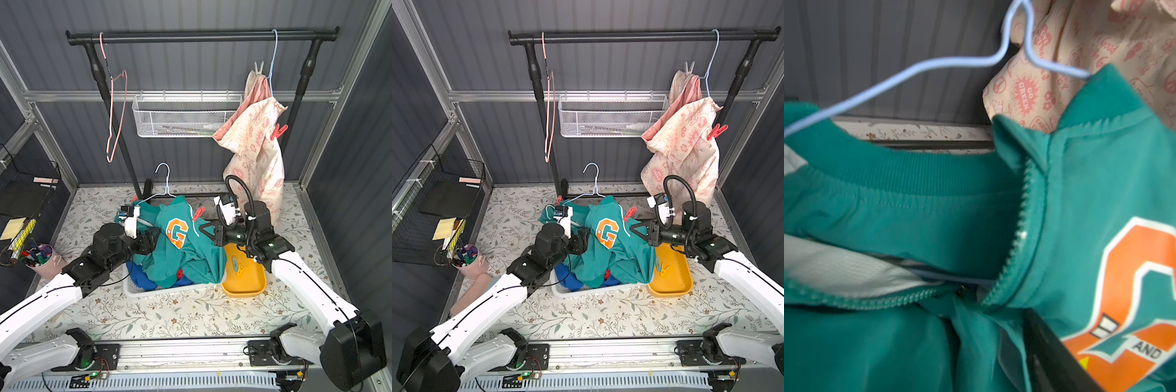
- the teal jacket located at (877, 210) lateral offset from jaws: left by 4.1 cm
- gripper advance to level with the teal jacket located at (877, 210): 4.0 cm
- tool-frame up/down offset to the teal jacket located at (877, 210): up by 2.8 cm
